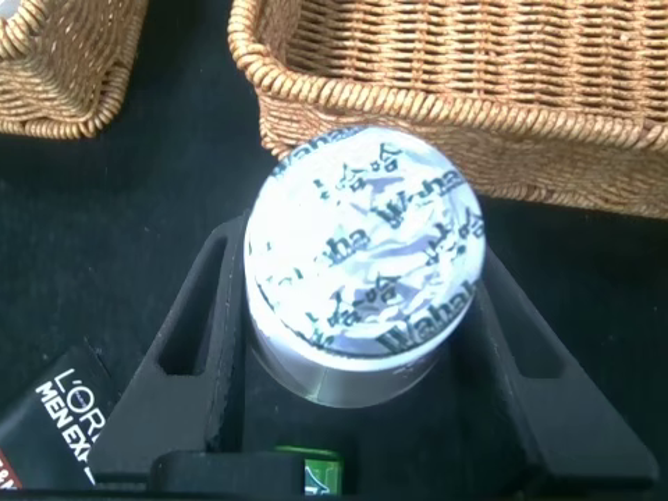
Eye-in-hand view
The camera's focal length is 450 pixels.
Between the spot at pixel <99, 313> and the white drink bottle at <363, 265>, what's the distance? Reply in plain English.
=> About 161 millimeters.
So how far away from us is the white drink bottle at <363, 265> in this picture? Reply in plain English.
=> 84 millimeters or so.
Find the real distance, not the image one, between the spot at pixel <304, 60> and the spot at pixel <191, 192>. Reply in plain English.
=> It comes to 82 millimeters.
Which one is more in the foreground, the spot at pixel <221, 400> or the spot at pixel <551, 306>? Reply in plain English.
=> The spot at pixel <221, 400> is closer.
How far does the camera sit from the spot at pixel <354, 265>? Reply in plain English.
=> Around 84 millimeters.
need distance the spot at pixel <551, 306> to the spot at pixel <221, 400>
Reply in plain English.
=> Roughly 166 millimeters.
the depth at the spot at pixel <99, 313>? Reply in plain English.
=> Close to 198 millimeters.
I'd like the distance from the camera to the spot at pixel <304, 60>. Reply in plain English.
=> 214 millimeters, roughly.
